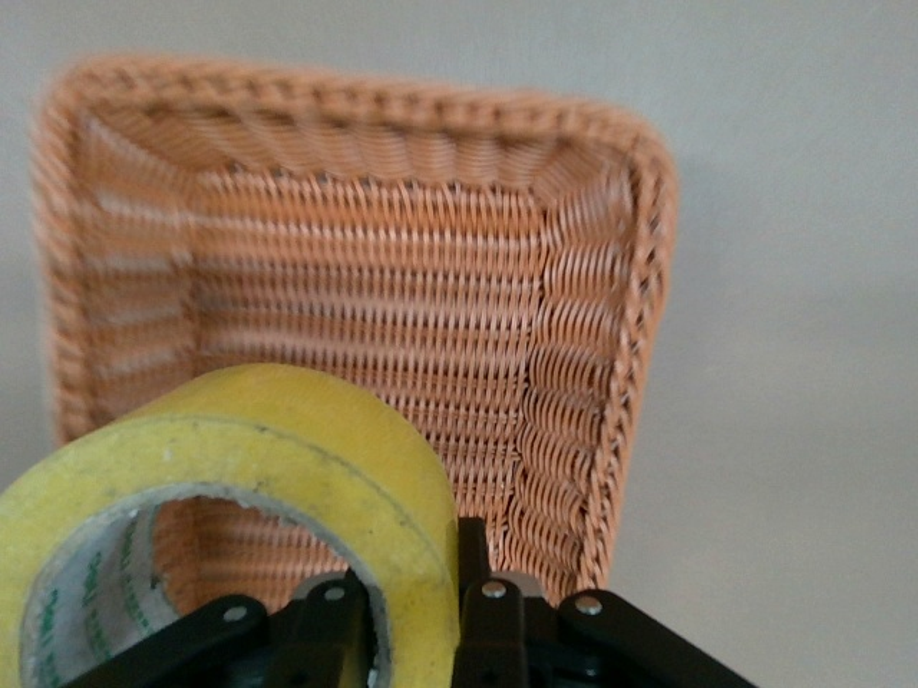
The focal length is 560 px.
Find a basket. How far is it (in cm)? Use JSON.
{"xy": [445, 247], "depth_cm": 27.1}
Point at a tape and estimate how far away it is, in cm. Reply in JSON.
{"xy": [284, 440], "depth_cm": 11.7}
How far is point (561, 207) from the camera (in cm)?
25.8
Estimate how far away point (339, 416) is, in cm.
13.5
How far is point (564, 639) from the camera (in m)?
0.108
